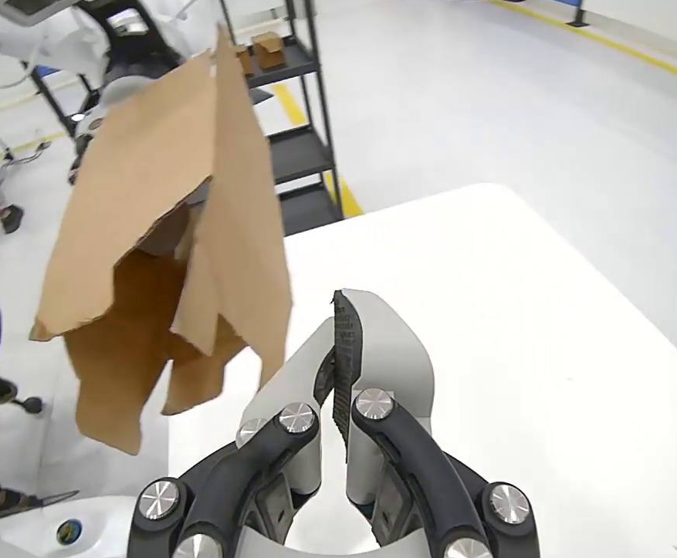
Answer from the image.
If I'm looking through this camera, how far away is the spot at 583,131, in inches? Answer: about 78.2 inches
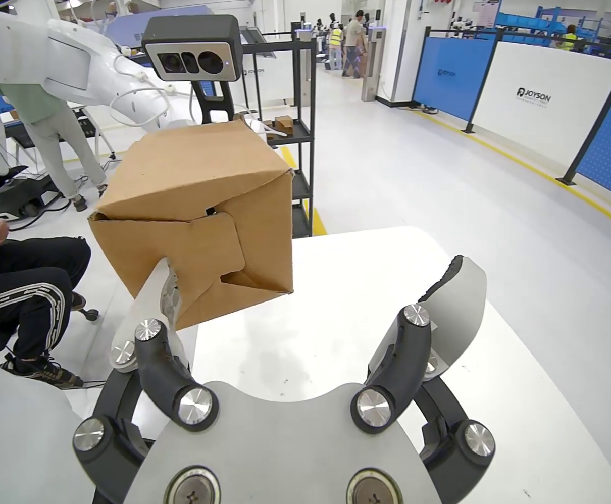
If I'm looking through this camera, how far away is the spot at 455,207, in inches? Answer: about 77.4 inches
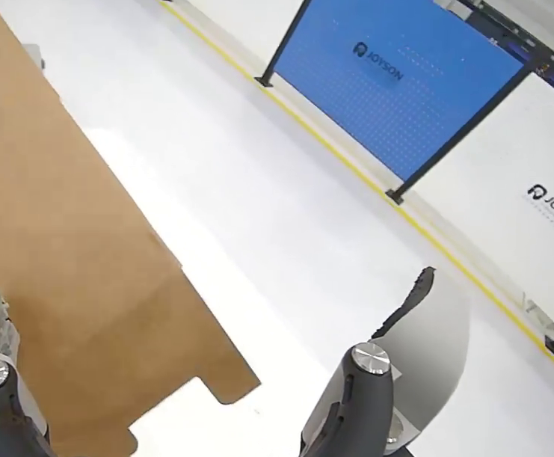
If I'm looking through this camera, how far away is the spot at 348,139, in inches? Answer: about 120.0 inches
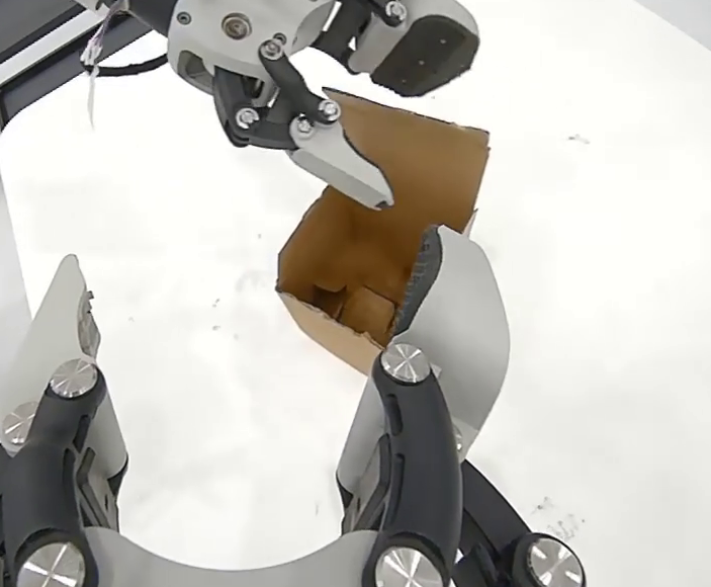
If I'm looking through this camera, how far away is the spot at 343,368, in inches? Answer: about 13.9 inches
